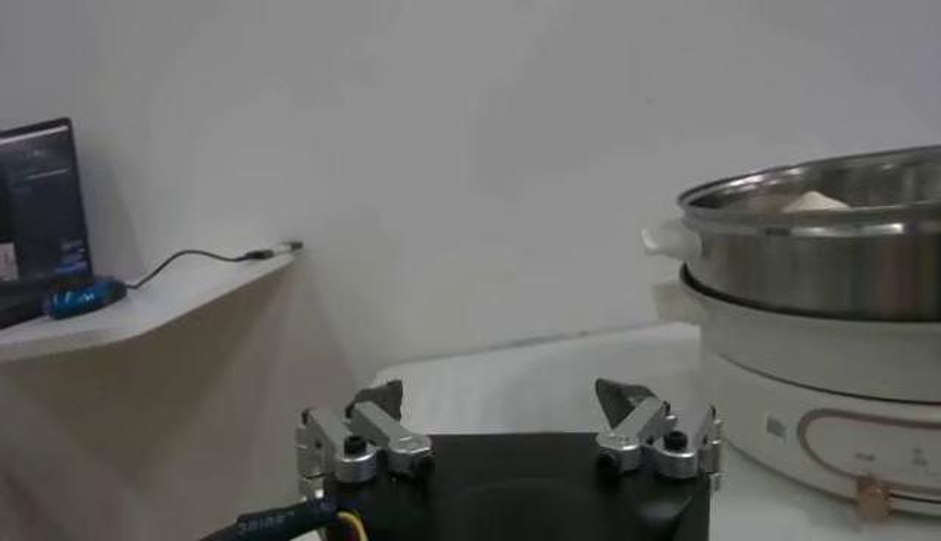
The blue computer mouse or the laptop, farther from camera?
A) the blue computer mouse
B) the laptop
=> B)
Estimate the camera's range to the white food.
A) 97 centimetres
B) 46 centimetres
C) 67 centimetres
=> B)
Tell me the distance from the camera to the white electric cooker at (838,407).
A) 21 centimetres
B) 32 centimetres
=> B)
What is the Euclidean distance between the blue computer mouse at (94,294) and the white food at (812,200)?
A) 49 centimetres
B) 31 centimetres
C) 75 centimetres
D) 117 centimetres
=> C)
